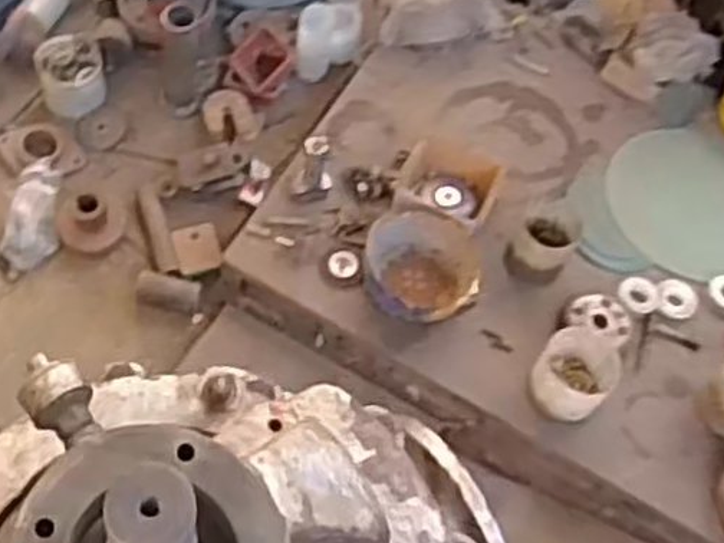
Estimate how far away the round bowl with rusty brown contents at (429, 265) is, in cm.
154.9
